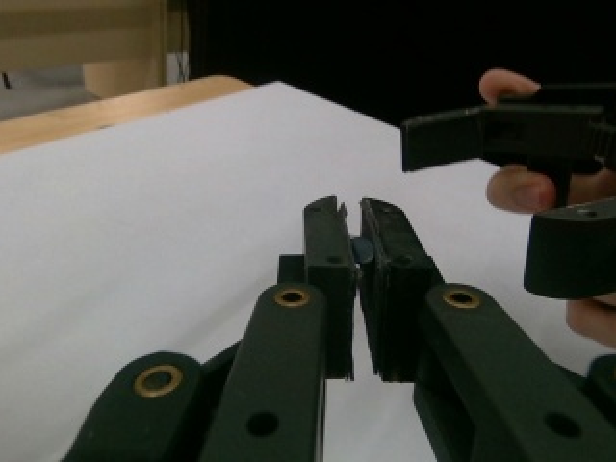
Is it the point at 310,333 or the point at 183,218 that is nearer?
the point at 310,333

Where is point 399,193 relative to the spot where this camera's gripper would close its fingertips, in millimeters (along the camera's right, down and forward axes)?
(73, -36, 269)

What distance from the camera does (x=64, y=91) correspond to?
6.735 feet

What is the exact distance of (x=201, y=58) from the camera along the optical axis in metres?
1.455

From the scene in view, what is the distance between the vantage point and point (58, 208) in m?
0.282

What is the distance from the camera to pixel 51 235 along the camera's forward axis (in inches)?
10.23

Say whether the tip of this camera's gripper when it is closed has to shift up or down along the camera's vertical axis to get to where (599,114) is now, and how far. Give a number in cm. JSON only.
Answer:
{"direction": "up", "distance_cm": 4.9}

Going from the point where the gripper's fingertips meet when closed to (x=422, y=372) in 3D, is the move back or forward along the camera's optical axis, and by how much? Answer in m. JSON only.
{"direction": "back", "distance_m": 0.032}

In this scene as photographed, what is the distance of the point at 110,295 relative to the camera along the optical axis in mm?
230

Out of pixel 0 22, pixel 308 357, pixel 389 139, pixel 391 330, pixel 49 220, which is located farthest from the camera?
pixel 0 22

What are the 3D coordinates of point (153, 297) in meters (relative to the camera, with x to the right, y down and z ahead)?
(-0.087, 0.037, 0.235)

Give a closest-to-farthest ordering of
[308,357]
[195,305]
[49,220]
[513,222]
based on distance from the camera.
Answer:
1. [308,357]
2. [195,305]
3. [49,220]
4. [513,222]

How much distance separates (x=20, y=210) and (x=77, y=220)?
3.8cm

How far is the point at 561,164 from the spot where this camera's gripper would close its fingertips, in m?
0.122

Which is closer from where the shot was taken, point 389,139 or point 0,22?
point 389,139

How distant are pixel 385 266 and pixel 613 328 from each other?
0.143m

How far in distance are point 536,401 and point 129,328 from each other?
20.6cm

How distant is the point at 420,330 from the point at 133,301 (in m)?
0.192

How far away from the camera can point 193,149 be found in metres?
0.383

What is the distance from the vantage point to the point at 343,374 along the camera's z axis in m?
0.084

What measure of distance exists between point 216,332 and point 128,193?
14.6 cm

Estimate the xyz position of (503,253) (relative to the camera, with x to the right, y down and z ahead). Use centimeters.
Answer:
(15.5, 1.8, 33.1)

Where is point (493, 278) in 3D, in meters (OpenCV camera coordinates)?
(0.135, 0.034, 0.304)

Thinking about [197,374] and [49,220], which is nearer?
[197,374]

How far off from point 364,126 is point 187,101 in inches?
8.78

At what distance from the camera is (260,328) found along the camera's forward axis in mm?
66

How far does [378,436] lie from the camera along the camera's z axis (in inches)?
7.56
